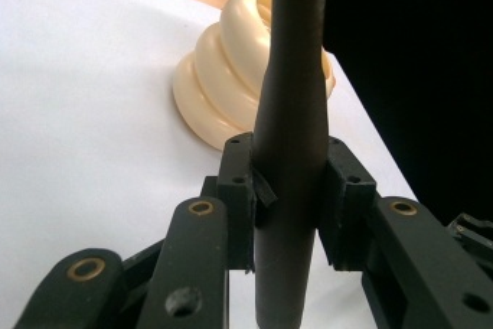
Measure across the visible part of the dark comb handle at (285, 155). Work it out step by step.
True span ≈ 2.1 cm
Opposite edges: (252, 155), (326, 155)
Span in pixels = 326 - 252 = 74 px
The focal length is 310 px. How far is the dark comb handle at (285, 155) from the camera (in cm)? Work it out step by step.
Distance from the camera = focal length × true span / span in pixels = 310 × 2.1 / 74 = 8.8 cm
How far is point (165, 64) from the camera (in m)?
0.27
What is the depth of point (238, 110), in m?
0.22
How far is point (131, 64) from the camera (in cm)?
24.9
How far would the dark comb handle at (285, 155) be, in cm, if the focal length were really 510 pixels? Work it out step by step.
Distance from the camera = focal length × true span / span in pixels = 510 × 2.1 / 74 = 14.5 cm
